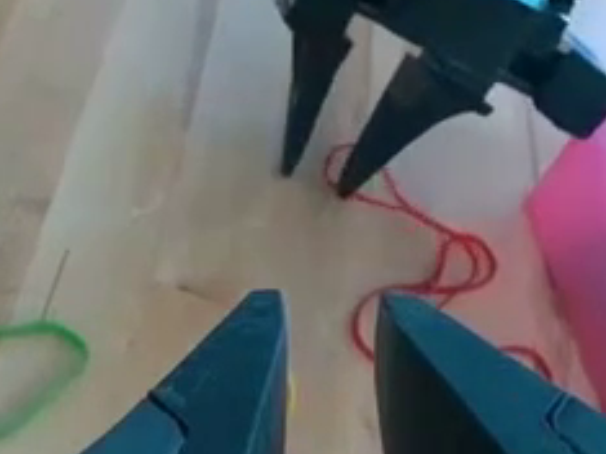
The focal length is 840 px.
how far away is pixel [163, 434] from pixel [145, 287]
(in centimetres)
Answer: approx 26.1 centimetres
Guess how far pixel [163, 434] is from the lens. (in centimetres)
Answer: Somewhere near 6.8 centimetres.
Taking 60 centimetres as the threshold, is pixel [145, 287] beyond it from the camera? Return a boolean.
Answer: false
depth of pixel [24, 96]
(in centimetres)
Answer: 35.0 centimetres from the camera.
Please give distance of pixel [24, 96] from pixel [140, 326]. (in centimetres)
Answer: That's roughly 11.4 centimetres.
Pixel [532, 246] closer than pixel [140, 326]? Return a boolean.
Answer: false
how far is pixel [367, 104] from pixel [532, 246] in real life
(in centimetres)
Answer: 10.9 centimetres or so.
